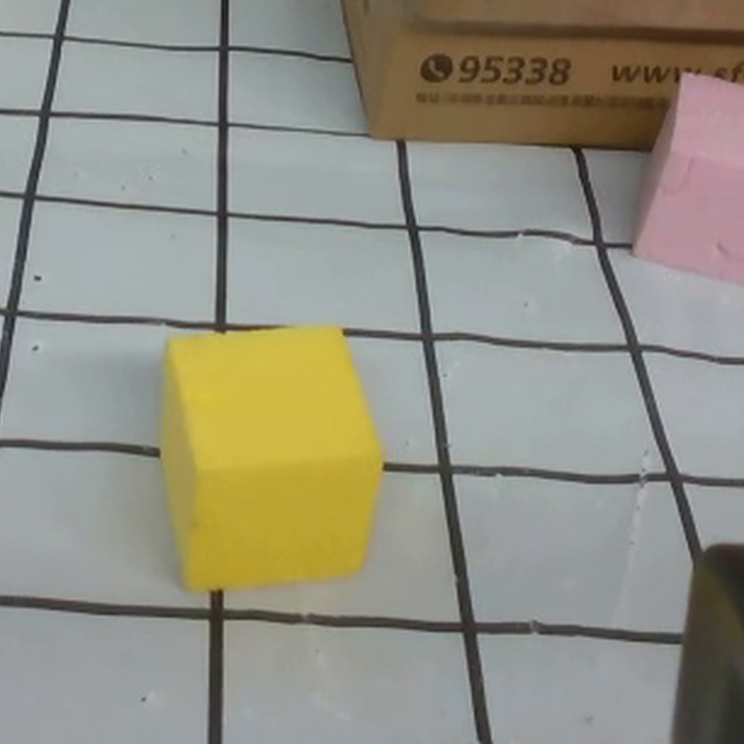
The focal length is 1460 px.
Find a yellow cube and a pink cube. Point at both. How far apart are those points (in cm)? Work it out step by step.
Yellow cube: at (271, 453), depth ≈ 26.6 cm
Pink cube: at (735, 181), depth ≈ 34.7 cm
Gap across the image ≈ 12.4 cm
Depth gap = 34.7 − 26.6 = 8.1 cm
Total distance = √(gap across the image² + depth gap²) = √(12.4² + 8.1²) = 14.8 cm
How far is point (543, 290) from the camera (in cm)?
35.8
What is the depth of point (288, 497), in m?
0.269
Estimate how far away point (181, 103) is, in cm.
40.5
